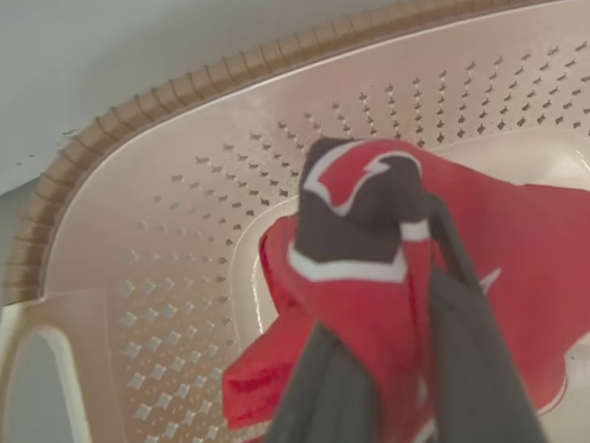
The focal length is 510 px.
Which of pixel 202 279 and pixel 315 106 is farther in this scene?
pixel 202 279

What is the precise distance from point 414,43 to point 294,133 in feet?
0.248

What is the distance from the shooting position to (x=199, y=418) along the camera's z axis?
0.861 feet

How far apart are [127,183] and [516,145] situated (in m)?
0.211

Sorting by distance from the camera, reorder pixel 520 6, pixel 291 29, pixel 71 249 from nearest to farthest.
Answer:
pixel 520 6 < pixel 71 249 < pixel 291 29

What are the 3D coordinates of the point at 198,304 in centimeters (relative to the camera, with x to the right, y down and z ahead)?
(-4.8, 4.2, 28.8)

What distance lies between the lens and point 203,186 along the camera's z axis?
0.261 m

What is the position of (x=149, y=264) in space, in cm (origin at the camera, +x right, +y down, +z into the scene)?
(-6.3, 1.9, 25.0)

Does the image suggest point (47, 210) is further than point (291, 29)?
No

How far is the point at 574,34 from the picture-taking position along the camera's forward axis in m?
0.187

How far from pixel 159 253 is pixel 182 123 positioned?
0.229ft

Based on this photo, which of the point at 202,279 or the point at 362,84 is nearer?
the point at 362,84

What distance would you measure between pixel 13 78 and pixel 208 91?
0.092 metres

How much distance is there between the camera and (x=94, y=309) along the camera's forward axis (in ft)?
0.718

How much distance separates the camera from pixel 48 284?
20.0 cm

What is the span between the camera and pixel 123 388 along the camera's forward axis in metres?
0.222

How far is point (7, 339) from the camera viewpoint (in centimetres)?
18.2

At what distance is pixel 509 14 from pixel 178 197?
6.56 inches

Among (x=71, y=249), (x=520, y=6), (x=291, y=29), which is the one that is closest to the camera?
(x=520, y=6)

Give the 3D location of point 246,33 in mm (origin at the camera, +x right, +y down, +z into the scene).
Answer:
(-24, -94, 261)

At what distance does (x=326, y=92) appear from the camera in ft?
0.709

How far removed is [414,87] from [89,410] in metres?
0.176

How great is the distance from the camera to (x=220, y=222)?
11.66 inches
